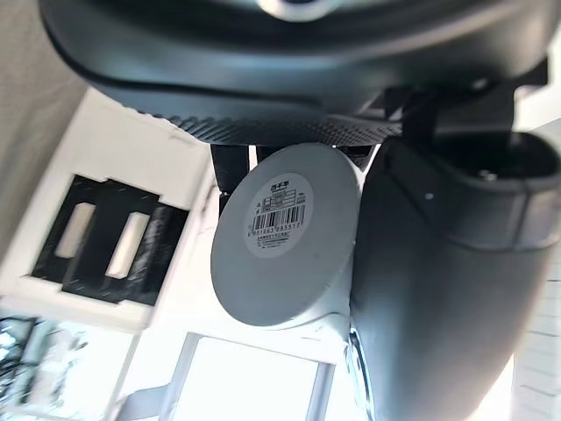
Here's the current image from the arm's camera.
is pixel x=370, y=391 closer than 100 millimeters to the camera yes
Which is the closer of the two, pixel x=365, y=209 or pixel x=244, y=218? Tell me briefly. That would be pixel x=365, y=209.
How far does pixel x=271, y=254 lie from the point of view of this shot? Tell me briefly. Estimated at 88 millimeters.
Would you say pixel x=351, y=82 lies more than 80 millimeters from where the camera is? no
How far away from the viewer does pixel x=368, y=320 sit? Tell me briefly. About 67 millimeters from the camera.
Depth of pixel x=365, y=210 from the viewer? Tell me briefly. That's 65 millimeters.
Let me check the distance from pixel x=365, y=210 to pixel x=351, y=82. Tell me briefly. Best guess: 29 millimeters.
distance pixel x=370, y=391 and pixel x=368, y=320
Tell me briefly. Somewhere around 22 millimeters.
